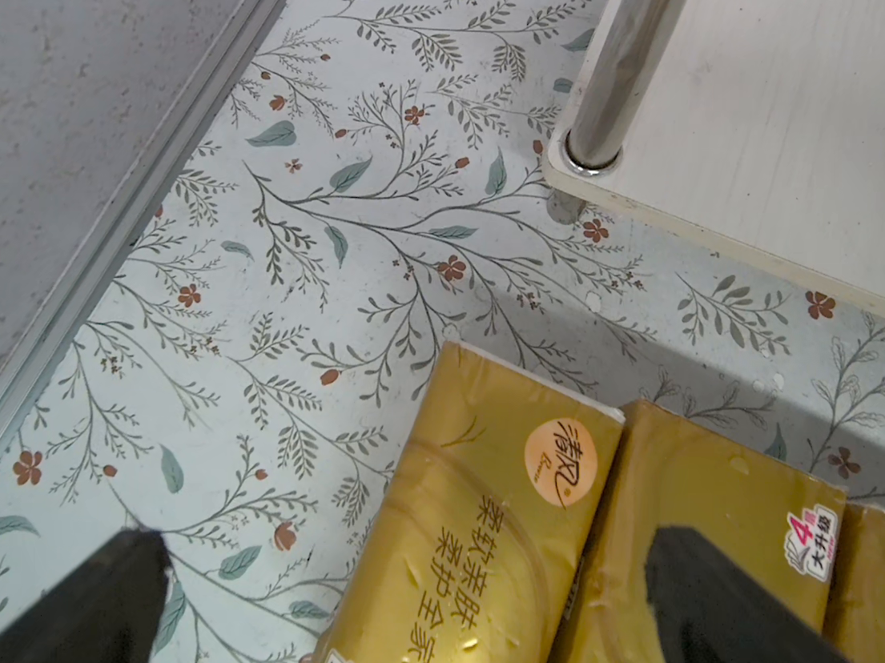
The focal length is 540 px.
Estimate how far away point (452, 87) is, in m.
0.368
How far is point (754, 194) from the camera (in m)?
0.259
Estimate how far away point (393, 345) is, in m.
0.313
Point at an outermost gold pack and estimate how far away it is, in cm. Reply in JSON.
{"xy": [433, 646], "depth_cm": 19.5}
